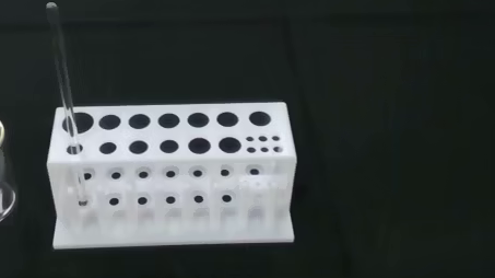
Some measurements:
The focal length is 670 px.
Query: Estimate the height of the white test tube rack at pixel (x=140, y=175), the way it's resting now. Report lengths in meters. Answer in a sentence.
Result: In this pose, the height of the white test tube rack at pixel (x=140, y=175) is 0.089 meters.
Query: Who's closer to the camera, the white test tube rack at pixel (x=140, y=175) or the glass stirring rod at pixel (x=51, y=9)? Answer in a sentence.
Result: Depth-wise, of the white test tube rack at pixel (x=140, y=175) and the glass stirring rod at pixel (x=51, y=9), the nearer is the glass stirring rod.
